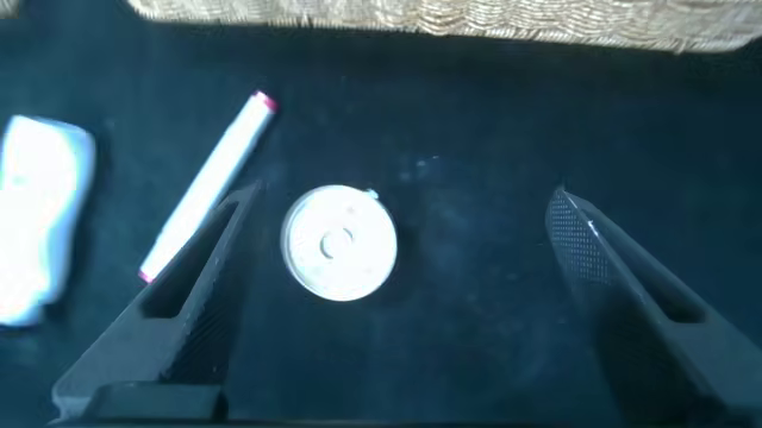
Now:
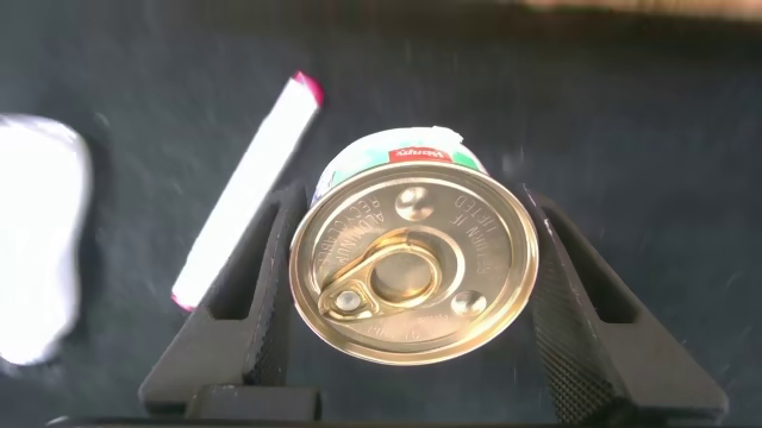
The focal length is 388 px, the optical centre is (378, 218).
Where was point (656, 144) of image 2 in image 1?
[548, 152]
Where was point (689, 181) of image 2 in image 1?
[582, 185]
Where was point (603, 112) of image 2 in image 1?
[499, 124]
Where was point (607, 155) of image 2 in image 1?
[507, 160]
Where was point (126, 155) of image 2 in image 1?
[123, 153]
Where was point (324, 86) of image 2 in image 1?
[278, 101]
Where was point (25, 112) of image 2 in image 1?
[55, 118]
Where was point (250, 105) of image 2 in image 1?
[221, 115]
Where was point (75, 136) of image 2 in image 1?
[85, 136]
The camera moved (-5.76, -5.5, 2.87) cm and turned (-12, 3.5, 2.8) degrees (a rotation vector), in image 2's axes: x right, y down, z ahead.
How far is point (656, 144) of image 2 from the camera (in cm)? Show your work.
In image 1: (548, 152)
Lens distortion: small
With the camera's turn undone = (548, 152) rotated by (12, -3.5, -2.8) degrees = (524, 59)
Parallax in x = 524 - 656 = -132 px
Pixels from centre = 524 - 378 = 146 px
Depth = (focal length * move right - pixels from centre * move ahead) / parallax = (388 * (-5.76) - 146 * 2.87) / (-132) = (-2234.88 - 419.02) / (-132) = -2653.9 / (-132) = 20.1 cm
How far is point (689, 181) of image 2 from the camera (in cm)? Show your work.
In image 1: (582, 185)
Lens distortion: small
With the camera's turn undone = (582, 185) rotated by (12, -3.5, -2.8) degrees = (557, 93)
Parallax in x = 557 - 689 = -132 px
Pixels from centre = 557 - 378 = 179 px
Depth = (focal length * move right - pixels from centre * move ahead) / parallax = (388 * (-5.76) - 179 * 2.87) / (-132) = (-2234.88 - 513.73) / (-132) = -2748.61 / (-132) = 20.8 cm
